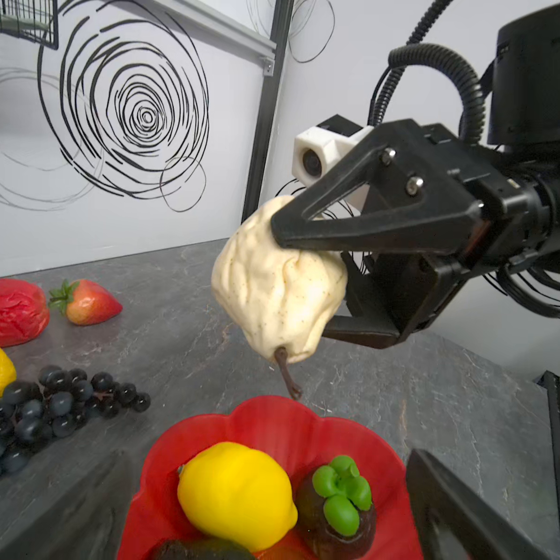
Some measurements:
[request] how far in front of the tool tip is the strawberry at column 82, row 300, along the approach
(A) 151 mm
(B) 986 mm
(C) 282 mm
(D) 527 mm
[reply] C
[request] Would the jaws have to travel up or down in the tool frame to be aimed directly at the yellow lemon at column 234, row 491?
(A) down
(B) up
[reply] A
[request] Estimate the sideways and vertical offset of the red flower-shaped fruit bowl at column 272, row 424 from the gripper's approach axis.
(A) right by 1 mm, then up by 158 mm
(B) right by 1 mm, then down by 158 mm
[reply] B
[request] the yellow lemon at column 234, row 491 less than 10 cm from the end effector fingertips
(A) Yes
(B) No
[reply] B
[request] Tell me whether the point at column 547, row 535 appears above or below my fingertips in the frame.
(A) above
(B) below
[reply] B
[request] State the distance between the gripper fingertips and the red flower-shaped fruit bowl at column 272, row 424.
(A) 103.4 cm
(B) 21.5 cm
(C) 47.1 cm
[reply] B
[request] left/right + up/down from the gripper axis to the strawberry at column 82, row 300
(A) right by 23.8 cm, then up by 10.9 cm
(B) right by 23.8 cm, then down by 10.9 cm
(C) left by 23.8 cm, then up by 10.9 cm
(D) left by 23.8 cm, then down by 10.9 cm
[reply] D
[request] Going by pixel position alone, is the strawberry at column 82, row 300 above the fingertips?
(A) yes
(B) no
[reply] A
